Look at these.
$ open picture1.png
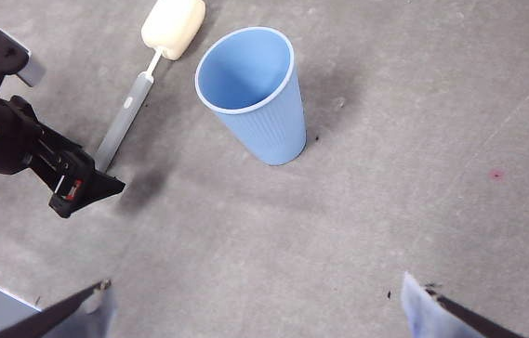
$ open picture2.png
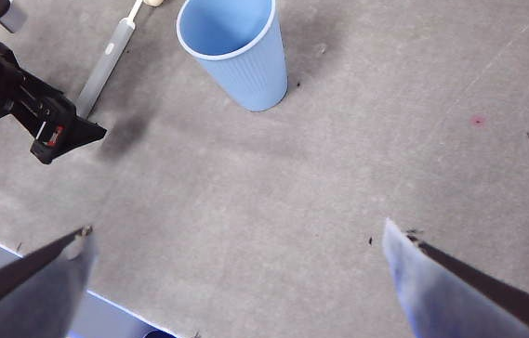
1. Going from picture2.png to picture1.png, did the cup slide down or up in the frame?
down
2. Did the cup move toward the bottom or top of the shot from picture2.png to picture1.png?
bottom
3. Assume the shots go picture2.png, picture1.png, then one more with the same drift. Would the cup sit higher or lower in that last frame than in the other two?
lower
